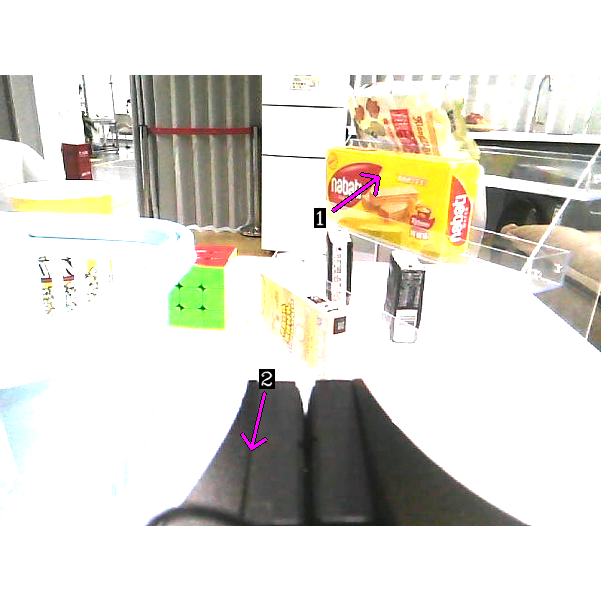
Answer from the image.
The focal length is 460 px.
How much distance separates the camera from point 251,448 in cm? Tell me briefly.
From the viewpoint of this photo, point 251,448 is 8.6 cm away.
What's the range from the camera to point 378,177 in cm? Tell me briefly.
Along the camera's viewing axis, point 378,177 is 49.5 cm out.
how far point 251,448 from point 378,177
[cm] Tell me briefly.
The direct distance between point 251,448 and point 378,177 works out to 44.6 cm.
